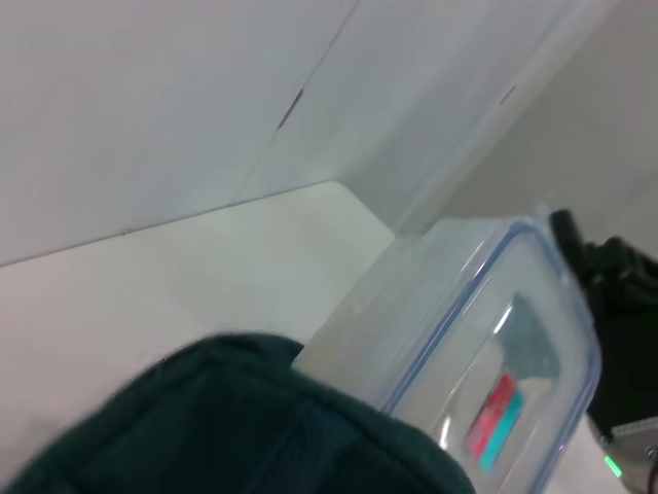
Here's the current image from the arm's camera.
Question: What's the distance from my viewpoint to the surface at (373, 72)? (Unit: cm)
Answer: 65.7

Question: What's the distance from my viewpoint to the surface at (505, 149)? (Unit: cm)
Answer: 162.8

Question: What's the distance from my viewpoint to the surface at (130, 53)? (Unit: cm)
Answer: 37.2

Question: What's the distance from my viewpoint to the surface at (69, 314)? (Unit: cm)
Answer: 44.7

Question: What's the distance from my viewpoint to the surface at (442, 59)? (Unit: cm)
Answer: 78.1

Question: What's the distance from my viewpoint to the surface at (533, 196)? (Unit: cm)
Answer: 163.0

